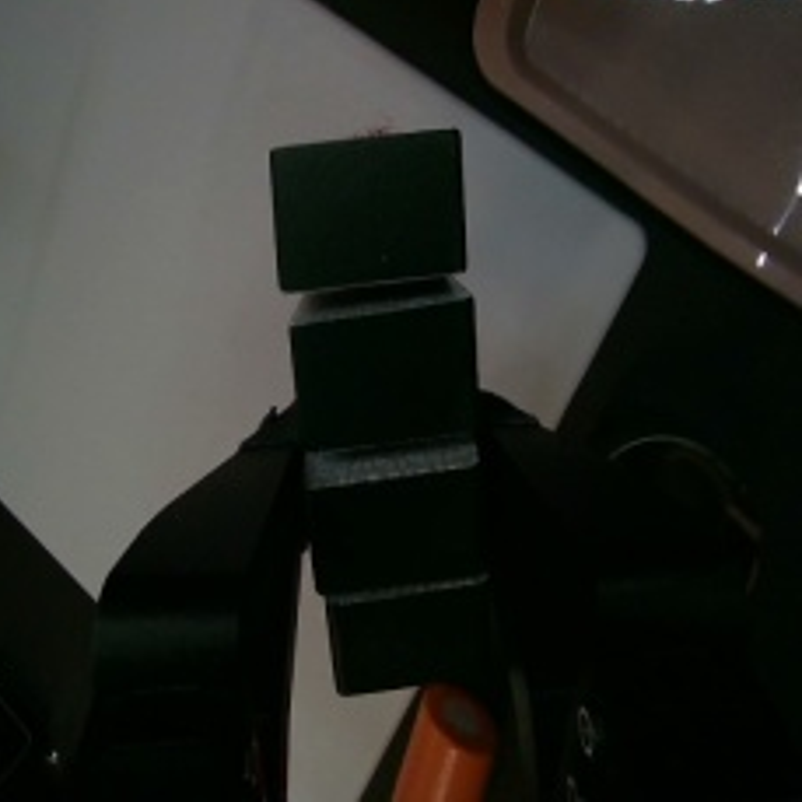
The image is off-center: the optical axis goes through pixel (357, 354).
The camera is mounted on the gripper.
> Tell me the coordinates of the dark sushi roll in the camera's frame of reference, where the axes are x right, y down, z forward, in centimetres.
(0.4, -1.8, 10.1)
